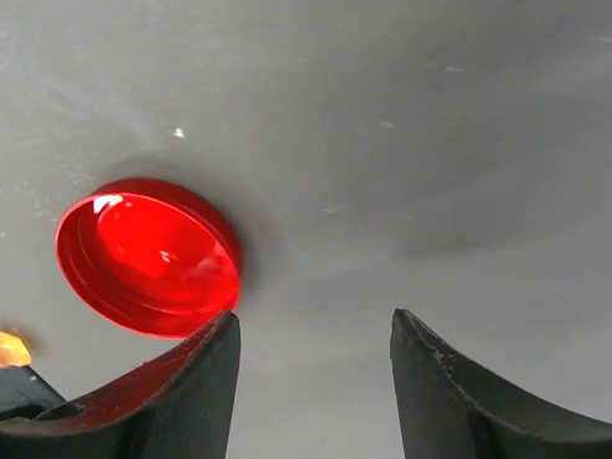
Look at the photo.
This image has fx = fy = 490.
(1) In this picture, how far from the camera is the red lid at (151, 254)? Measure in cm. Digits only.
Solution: 17.8
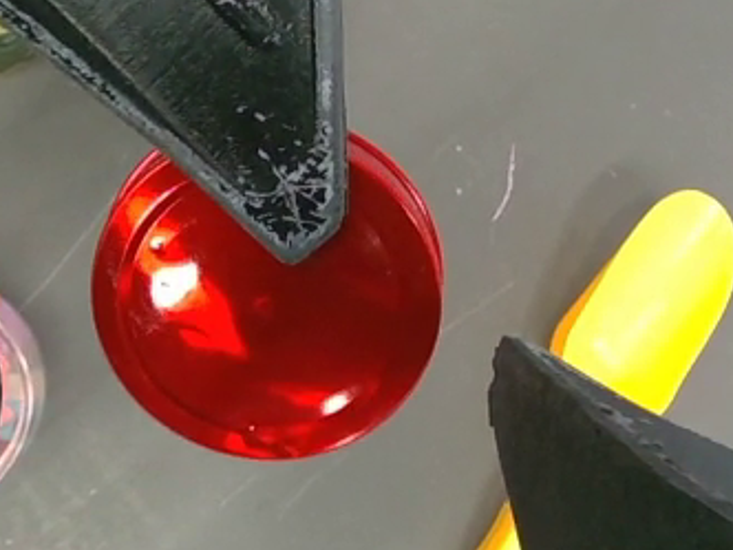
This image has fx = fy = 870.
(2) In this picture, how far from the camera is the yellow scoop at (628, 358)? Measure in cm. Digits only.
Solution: 41.1
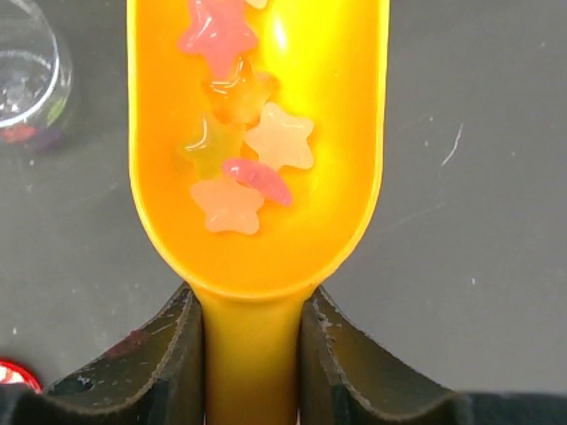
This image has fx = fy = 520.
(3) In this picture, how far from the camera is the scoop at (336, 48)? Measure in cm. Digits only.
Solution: 11.8
